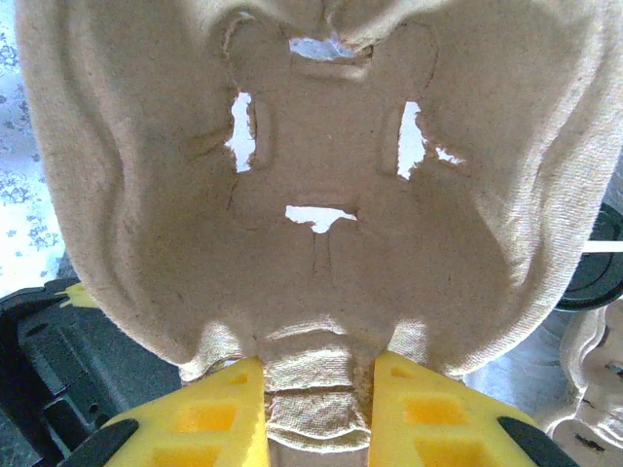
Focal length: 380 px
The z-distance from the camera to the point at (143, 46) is 7.1 cm.
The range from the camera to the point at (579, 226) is 7.1 cm.
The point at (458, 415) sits 6.7 cm from the camera.
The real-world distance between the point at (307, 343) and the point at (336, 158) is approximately 5.0 cm.
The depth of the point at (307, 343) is 8.6 cm.
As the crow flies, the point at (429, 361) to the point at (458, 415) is 2.3 cm.
